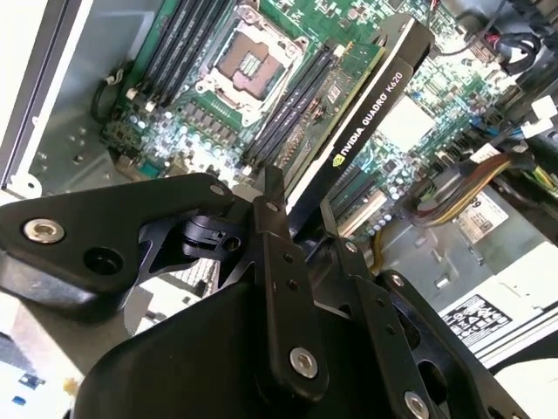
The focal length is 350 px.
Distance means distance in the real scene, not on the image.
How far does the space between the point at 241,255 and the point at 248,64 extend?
261 mm

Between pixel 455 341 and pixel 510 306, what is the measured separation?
0.791 feet

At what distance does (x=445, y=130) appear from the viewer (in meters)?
0.357

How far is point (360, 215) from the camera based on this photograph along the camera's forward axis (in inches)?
15.67

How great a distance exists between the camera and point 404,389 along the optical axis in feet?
0.218

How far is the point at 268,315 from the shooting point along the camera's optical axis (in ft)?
0.229

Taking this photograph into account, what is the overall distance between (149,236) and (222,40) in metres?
0.279

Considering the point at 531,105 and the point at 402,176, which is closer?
the point at 531,105

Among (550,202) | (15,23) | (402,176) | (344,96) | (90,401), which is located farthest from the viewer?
(402,176)

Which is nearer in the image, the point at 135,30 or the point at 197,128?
the point at 135,30

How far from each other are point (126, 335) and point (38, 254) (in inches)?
0.86

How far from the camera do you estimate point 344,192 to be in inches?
15.52

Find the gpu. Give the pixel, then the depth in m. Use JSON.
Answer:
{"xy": [370, 122], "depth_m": 0.119}

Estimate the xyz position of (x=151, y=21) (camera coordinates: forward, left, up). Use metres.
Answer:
(0.310, 0.115, 0.170)

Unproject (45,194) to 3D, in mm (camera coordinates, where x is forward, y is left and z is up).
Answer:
(246, 167, 11)

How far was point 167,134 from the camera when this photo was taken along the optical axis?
1.202 feet

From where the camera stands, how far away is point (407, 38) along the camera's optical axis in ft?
0.358

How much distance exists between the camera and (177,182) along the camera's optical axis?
103mm
